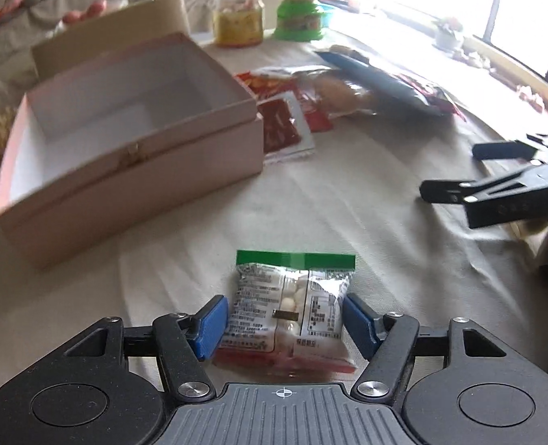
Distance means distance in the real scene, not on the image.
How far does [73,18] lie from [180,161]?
32.0 centimetres

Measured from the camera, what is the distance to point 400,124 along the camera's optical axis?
0.283m

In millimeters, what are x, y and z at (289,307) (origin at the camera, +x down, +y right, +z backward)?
(39, 7, -134)

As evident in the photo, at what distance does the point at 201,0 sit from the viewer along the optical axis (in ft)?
3.971

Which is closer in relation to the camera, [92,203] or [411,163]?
[92,203]

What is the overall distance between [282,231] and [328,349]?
9.2cm

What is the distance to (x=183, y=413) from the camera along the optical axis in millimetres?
51

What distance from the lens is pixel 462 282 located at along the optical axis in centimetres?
17.2

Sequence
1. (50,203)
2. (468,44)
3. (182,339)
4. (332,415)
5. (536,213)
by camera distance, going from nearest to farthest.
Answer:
1. (332,415)
2. (182,339)
3. (536,213)
4. (50,203)
5. (468,44)

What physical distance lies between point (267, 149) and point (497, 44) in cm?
293.2

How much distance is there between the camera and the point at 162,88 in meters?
0.320

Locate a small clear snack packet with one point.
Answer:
[290, 304]

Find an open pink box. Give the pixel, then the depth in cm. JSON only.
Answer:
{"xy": [131, 163], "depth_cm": 17.1}

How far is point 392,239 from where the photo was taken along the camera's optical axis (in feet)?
0.640

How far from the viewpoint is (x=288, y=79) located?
0.971 feet

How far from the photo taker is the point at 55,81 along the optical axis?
253 millimetres

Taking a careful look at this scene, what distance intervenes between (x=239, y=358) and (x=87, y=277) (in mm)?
123

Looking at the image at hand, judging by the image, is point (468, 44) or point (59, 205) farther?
point (468, 44)

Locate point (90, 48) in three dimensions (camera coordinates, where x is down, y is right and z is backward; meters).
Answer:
(-0.235, -0.248, -0.303)
